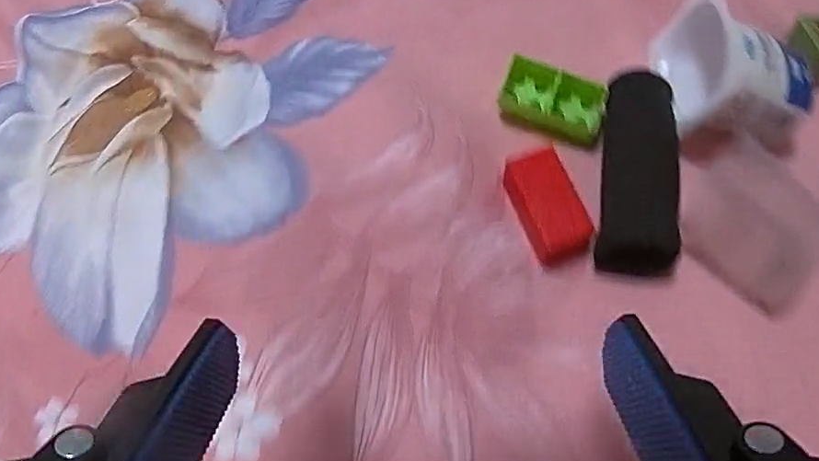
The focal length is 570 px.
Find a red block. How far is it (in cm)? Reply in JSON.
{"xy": [546, 203], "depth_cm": 20.5}
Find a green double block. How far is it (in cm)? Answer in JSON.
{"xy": [553, 101], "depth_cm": 23.1}
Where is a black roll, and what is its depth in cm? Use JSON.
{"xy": [638, 173], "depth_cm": 20.1}
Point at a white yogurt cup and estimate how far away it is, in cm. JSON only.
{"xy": [732, 71], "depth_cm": 20.4}
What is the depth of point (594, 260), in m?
0.203
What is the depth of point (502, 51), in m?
0.257
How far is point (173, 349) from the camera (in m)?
0.183
